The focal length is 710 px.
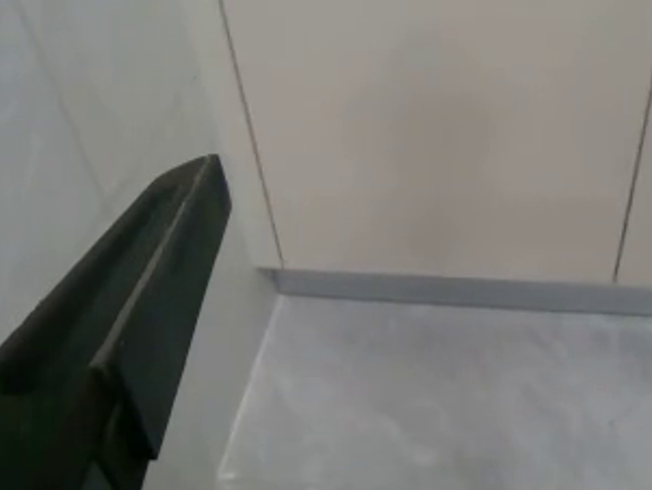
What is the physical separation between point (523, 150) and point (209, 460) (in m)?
0.471

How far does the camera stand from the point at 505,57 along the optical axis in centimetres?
61.6

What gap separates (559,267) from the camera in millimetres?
781

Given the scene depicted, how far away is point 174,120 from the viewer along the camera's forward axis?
64.0 cm

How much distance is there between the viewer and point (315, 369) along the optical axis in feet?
3.006

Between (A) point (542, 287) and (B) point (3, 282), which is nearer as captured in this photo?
(B) point (3, 282)

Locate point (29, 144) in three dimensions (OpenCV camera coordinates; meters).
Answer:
(-0.177, -0.062, 0.460)

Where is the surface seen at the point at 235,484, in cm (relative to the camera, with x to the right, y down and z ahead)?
(-9.6, 26.5, 82.7)

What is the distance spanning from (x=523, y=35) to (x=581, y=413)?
0.464m

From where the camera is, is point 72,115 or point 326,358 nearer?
point 72,115

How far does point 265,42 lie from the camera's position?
2.152 ft

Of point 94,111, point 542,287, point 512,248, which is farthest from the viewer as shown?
point 542,287

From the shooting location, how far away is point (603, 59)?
1.961 feet

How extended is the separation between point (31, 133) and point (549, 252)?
1.745ft

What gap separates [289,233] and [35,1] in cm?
40.9

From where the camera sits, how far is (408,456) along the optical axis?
32.22 inches

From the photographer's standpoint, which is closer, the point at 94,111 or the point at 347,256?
the point at 94,111

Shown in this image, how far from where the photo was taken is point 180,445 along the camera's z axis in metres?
0.730

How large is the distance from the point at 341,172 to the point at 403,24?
182 millimetres

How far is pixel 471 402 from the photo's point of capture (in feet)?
2.795

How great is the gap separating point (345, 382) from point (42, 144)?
1.722 ft

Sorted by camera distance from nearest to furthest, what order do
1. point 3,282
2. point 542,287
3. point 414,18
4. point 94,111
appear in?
point 3,282 < point 94,111 < point 414,18 < point 542,287

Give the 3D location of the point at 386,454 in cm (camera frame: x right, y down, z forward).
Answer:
(7.2, 23.9, 82.5)
